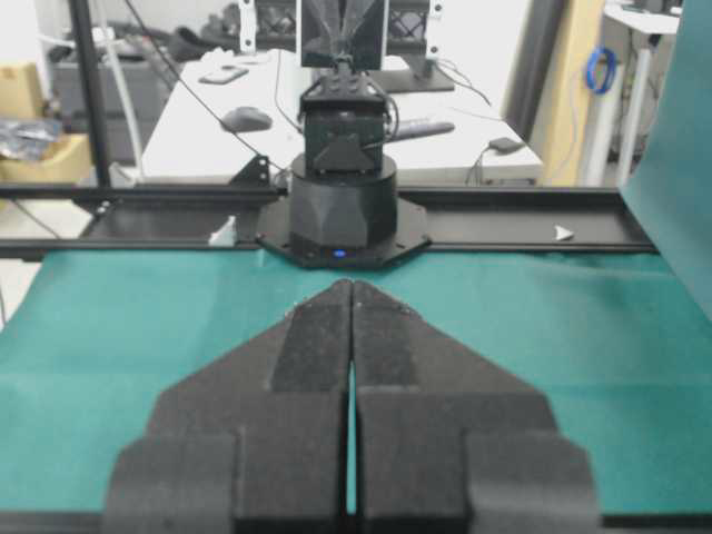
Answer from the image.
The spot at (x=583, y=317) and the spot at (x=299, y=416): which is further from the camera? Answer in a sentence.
Ranking the spot at (x=583, y=317) and the spot at (x=299, y=416) by depth, the farther comes out as the spot at (x=583, y=317).
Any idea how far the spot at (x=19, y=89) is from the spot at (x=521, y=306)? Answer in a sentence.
In the real scene, the spot at (x=19, y=89) and the spot at (x=521, y=306) are separated by 309.1 centimeters, point to point.
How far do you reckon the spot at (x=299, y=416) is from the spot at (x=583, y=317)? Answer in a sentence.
A string stretched from the spot at (x=299, y=416) to the spot at (x=583, y=317) would measure 66.2 centimeters.
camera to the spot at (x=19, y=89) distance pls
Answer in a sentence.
The camera sees the spot at (x=19, y=89) at a depth of 319.9 centimeters.
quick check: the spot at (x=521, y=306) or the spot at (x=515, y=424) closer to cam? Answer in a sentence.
Looking at the spot at (x=521, y=306) and the spot at (x=515, y=424), what sits nearer the lens is the spot at (x=515, y=424).
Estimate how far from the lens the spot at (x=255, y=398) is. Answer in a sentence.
Relative to the camera, the spot at (x=255, y=398) sits at a depth of 9.3 centimeters.
